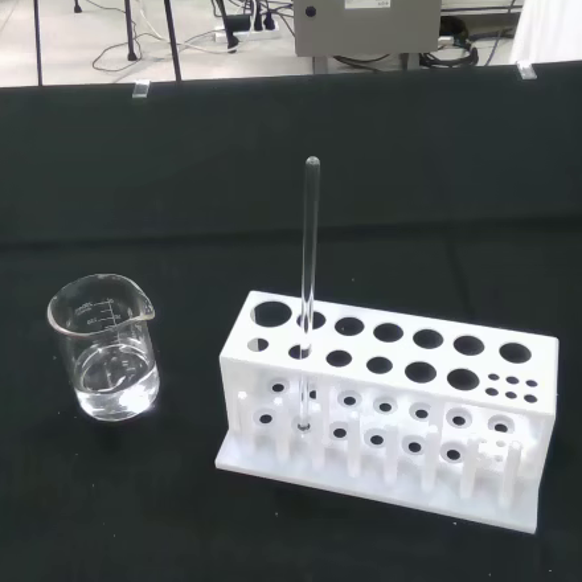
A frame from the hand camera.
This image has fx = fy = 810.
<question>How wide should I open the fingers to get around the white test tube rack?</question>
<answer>roughly 13.2 cm</answer>
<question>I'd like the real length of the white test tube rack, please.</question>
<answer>I make the white test tube rack about 22.7 cm.</answer>
